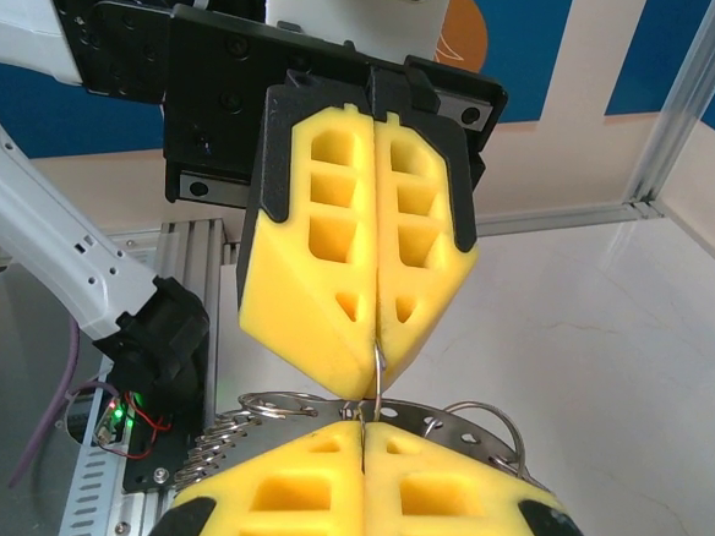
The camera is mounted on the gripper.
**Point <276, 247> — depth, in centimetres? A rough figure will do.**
9 cm

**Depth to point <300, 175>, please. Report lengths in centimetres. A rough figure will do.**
10 cm

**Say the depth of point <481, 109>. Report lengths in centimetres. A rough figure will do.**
15 cm

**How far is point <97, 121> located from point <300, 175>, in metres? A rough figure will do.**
0.61 m

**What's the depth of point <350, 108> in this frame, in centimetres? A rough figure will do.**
12 cm

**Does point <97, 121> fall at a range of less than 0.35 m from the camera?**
Nope

